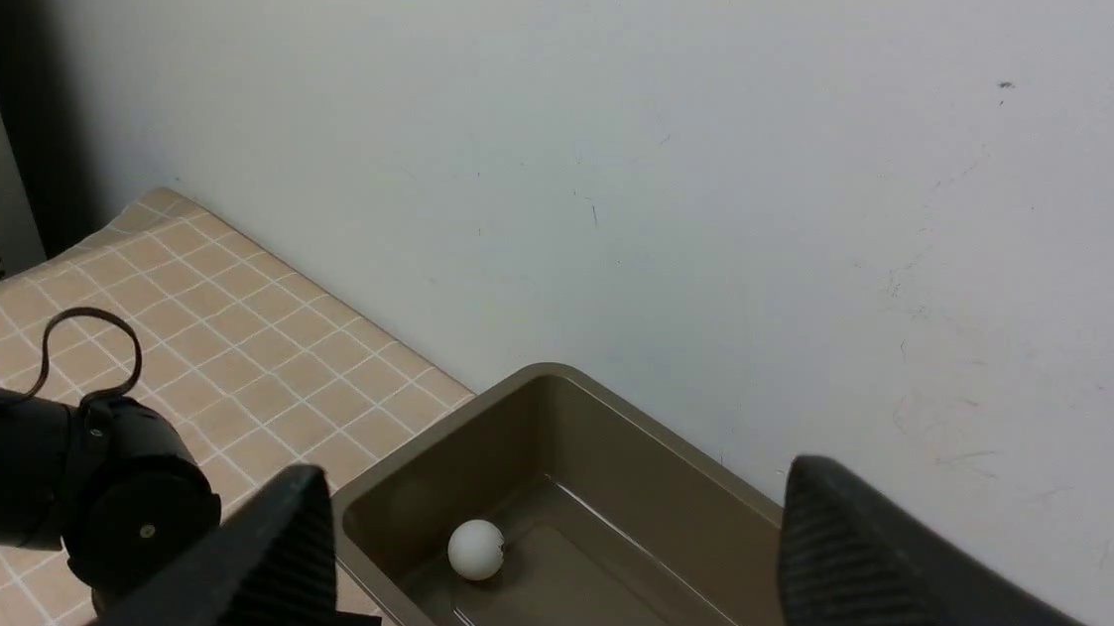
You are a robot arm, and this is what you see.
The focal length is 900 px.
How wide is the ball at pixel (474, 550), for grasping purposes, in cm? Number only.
3.8

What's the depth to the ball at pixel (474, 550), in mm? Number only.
612

